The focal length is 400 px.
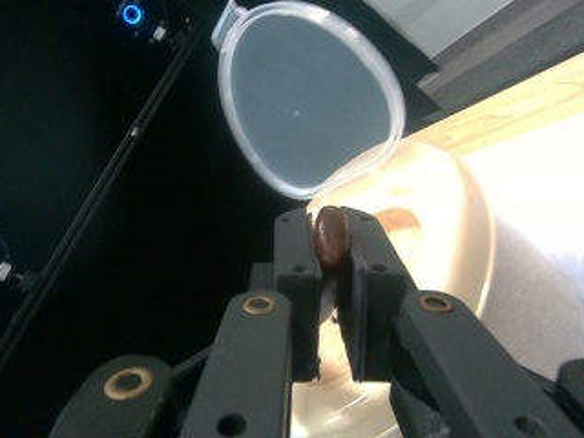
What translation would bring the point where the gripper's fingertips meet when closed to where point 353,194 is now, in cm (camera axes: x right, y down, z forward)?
(3.7, -2.4, 17.5)

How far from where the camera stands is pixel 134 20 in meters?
1.26

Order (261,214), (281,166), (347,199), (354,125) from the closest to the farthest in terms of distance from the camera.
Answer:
(354,125) → (347,199) → (281,166) → (261,214)

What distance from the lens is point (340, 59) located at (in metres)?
0.22

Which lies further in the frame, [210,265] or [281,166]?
[210,265]

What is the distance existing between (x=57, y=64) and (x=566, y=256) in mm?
1307

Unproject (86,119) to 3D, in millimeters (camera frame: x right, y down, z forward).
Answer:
(-601, -292, 1150)

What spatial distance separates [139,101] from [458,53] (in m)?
1.47

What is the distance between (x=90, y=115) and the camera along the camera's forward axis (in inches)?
45.54

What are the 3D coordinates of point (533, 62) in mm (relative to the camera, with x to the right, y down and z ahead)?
(871, -562, 1425)

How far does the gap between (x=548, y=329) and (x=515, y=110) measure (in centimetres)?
30.3

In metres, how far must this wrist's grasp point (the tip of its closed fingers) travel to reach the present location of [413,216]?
0.15

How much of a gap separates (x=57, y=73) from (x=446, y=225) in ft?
4.17

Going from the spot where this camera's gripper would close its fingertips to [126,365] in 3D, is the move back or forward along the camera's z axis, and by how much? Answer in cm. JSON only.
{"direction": "back", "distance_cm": 5.4}

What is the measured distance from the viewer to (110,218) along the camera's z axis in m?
1.14

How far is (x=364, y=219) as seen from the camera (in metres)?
0.11

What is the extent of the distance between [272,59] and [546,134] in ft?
0.88

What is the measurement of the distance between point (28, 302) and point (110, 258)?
0.736 feet

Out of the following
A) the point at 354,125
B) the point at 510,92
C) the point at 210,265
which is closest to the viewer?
the point at 354,125

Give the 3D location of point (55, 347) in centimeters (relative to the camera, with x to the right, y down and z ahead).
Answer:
(-62.1, 33.8, 103.0)

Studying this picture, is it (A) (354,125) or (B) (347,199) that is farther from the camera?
(B) (347,199)

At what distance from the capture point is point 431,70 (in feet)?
6.26

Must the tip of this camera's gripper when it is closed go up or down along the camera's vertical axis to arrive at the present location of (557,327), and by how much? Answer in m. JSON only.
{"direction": "down", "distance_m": 0.054}

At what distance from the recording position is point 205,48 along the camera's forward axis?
1.35 m

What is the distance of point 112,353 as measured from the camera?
109.3 centimetres

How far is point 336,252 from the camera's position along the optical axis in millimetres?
92

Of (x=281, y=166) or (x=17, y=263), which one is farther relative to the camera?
(x=17, y=263)
